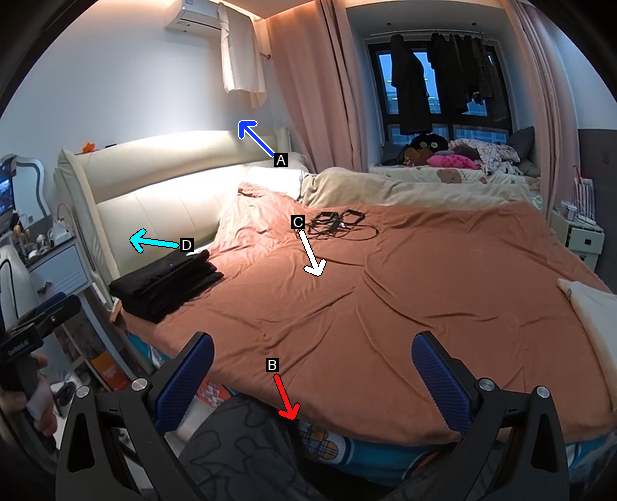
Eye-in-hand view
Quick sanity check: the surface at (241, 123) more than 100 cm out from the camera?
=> yes
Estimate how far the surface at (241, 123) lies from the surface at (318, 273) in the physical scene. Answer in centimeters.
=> 160.6 cm
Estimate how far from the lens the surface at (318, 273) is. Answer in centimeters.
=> 68.5 cm
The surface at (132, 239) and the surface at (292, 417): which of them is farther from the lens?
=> the surface at (132, 239)
